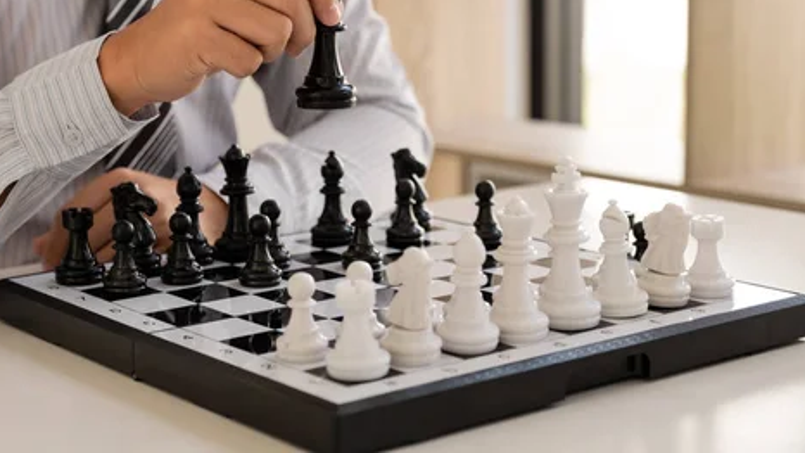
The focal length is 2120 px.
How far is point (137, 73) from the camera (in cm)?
106.2
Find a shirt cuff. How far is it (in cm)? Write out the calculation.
Pixel: (69, 109)
Opposite edges: (12, 106), (156, 114)
Apparent size = √((156 − 12)² + (114 − 106)²) = 144 px
Actual size ≈ 7.2 cm
Depth = focal length × actual size / apparent size = 2120 × 7.2 / 144 = 106.0 cm
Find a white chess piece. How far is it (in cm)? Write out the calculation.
Pixel: (565, 256)
Opposite edges: (564, 159), (569, 329)
Apparent size = √((569 − 564)² + (329 − 159)²) = 170 px
Actual size ≈ 7.6 cm
Depth = focal length × actual size / apparent size = 2120 × 7.6 / 170 = 94.8 cm
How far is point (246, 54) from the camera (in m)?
1.03
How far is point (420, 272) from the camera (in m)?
0.89
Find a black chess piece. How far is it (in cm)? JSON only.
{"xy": [327, 61], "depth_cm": 106.1}
